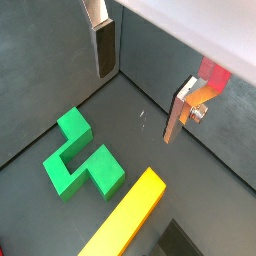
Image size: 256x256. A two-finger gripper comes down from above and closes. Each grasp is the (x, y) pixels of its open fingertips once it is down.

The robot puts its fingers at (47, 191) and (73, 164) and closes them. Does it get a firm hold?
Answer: Yes

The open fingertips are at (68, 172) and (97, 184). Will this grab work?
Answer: No

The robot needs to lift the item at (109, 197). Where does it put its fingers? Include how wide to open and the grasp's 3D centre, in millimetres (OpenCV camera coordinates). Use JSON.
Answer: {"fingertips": [[49, 191], [73, 168]], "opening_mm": 50, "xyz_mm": [-116, 70, 289]}

